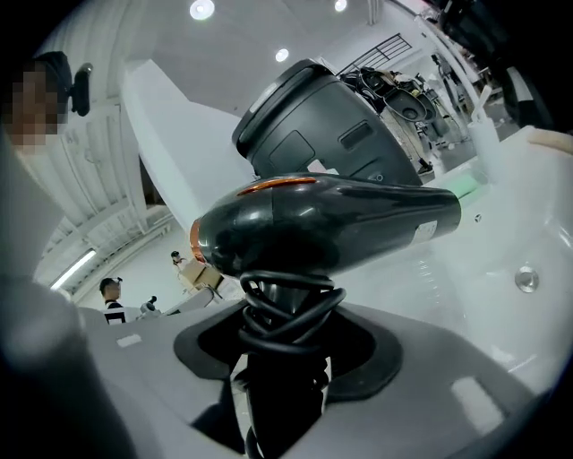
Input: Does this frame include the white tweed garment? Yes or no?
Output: No
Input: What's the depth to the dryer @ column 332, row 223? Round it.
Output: Close to 8 cm.
